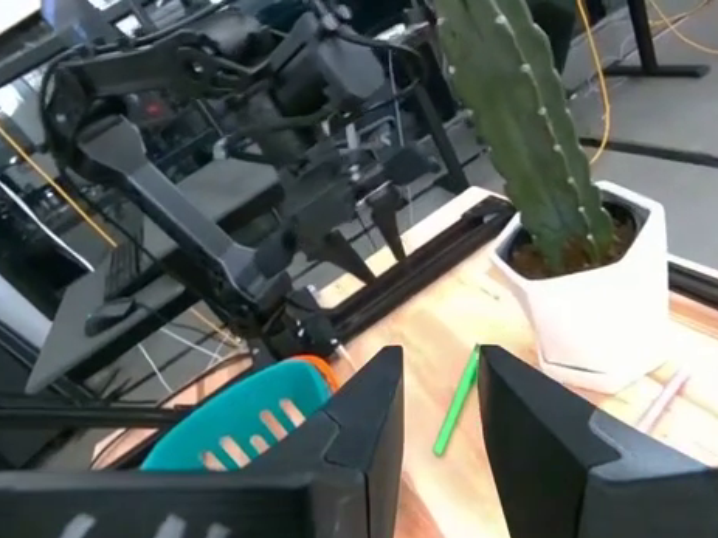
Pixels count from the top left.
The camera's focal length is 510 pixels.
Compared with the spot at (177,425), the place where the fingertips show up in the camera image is higher.
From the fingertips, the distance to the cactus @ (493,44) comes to 26.4 cm.
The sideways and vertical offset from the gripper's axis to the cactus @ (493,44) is 4.8 cm to the right and 8.2 cm up.
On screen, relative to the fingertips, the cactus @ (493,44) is higher.
